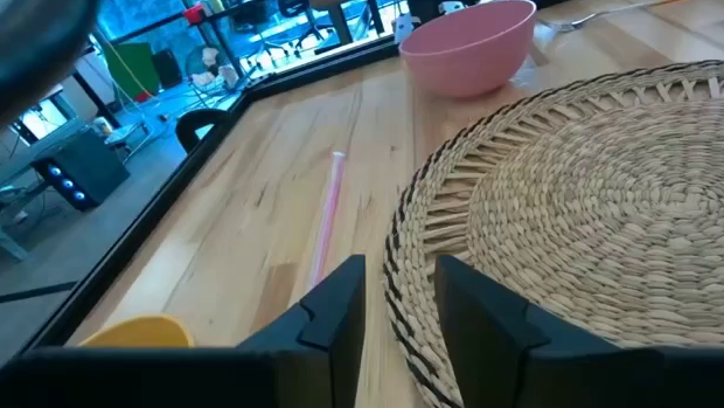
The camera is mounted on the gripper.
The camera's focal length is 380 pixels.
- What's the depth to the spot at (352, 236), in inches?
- 12.9 in
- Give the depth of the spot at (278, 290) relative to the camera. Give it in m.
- 0.308 m
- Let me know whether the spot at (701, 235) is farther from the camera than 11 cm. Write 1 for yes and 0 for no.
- 1
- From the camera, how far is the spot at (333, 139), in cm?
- 49.6 cm
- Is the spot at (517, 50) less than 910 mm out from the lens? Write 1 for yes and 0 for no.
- 1
